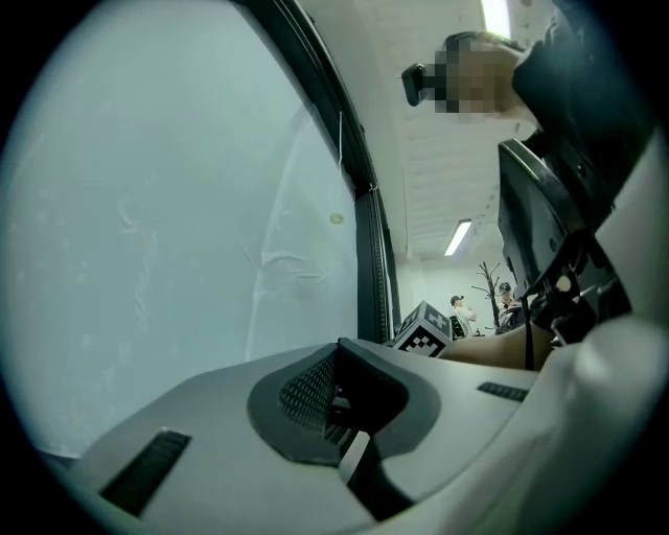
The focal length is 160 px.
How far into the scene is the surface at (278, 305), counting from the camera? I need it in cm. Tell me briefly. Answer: From the lens, the surface at (278, 305) is about 18.1 centimeters away.
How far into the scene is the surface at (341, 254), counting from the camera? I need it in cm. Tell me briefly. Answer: From the lens, the surface at (341, 254) is about 40.9 centimeters away.
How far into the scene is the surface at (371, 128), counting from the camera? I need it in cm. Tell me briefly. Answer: From the lens, the surface at (371, 128) is about 109.6 centimeters away.
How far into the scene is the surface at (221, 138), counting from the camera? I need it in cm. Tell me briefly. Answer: From the lens, the surface at (221, 138) is about 11.8 centimeters away.
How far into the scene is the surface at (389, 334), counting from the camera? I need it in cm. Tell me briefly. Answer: From the lens, the surface at (389, 334) is about 44.8 centimeters away.
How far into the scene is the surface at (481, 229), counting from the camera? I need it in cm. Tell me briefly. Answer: From the lens, the surface at (481, 229) is about 233.9 centimeters away.
